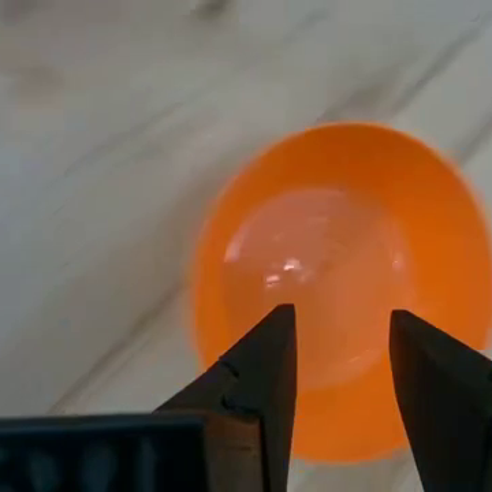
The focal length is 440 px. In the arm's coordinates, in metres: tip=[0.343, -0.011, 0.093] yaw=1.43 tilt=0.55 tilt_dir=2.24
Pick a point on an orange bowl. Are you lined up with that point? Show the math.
Orange bowl: at (346, 233)
Spot straight below the gripper: (258, 303)
Error right in the picture ≈ 0.038 m
Error up in the picture ≈ 0.030 m
Picture right, in the arm's axes = (cos(yaw), sin(yaw)) = (cos(1.43), sin(1.43)) = (0.140, 0.990)
Picture up, in the arm's axes = (-sin(yaw), cos(yaw)) = (-0.990, 0.140)
Move = error right × picture right + error up × picture up = 0.038 × (0.140, 0.990) + 0.030 × (-0.990, 0.140) = (-0.024, 0.042) m
New position = tip + move = (0.343, -0.011) + (-0.024, 0.042) = (0.319, 0.031) m
Length of the move = √((-0.024)² + 0.042²) = 0.048 m
Lined up (within 0.02 m)? 0.048 ≥ 0.02, so no
